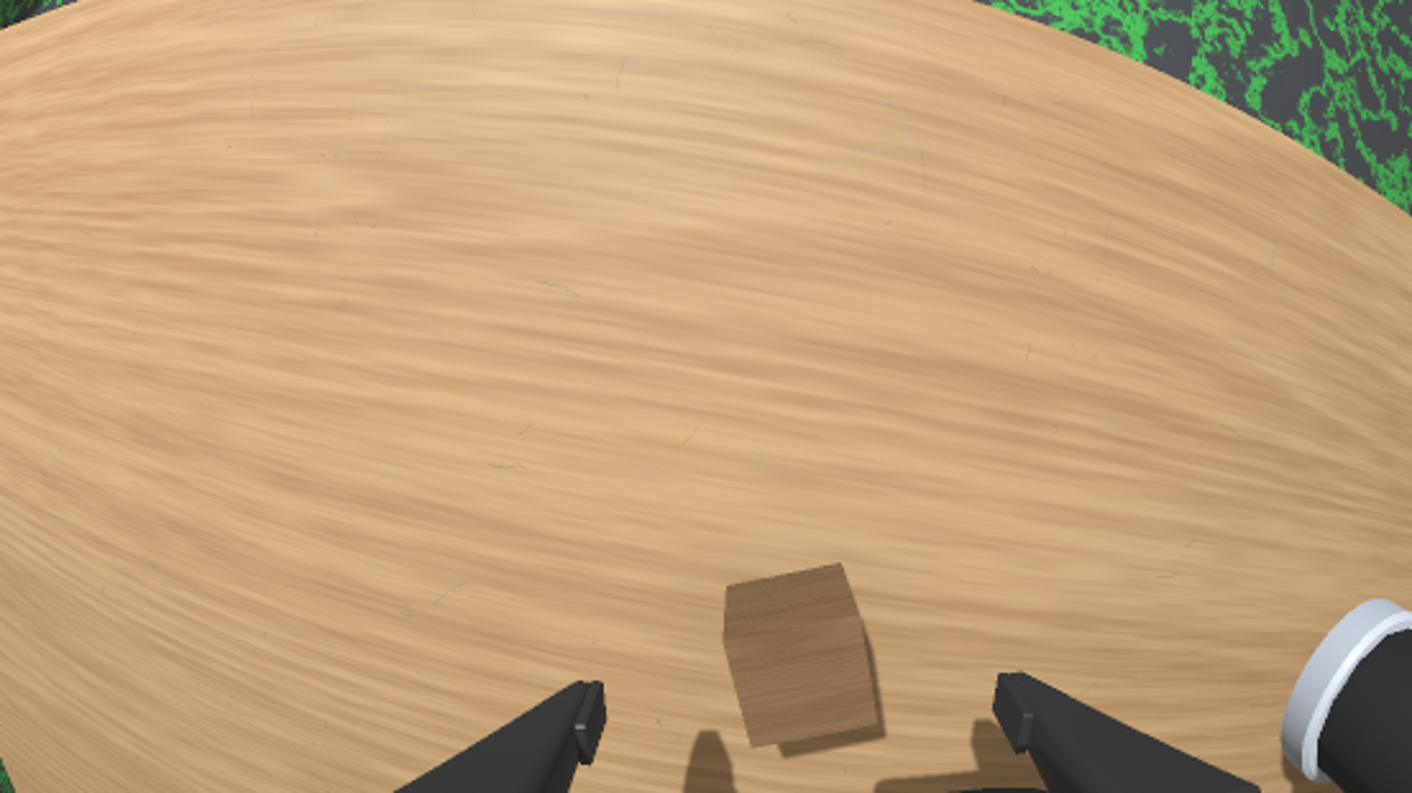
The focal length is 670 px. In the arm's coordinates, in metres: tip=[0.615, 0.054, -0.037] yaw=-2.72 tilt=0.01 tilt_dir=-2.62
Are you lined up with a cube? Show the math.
Cube: at (796, 656)
Where the gripper would land: (793, 631)
Offset right in the picture ≈ 0.001 m
Offset up in the picture ≈ -0.007 m
Picture right, in the arm's axes = (cos(yaw), sin(yaw)) = (cos(-2.72), sin(-2.72)) = (-0.912, -0.409)
Picture up, in the arm's axes = (-sin(yaw), cos(yaw)) = (0.409, -0.912)
Move = offset right · picture right + offset up · picture up = 0.001 · (-0.912, -0.409) + (-0.007) · (0.409, -0.912) = (-0.004, 0.006) m
New position = tip + move = (0.615, 0.054) + (-0.004, 0.006) = (0.611, 0.060) m
Distance to move = √((-0.004)² + 0.006²) = 0.007 m
Lined up (within 0.02 m)? 0.007 < 0.02, so yes
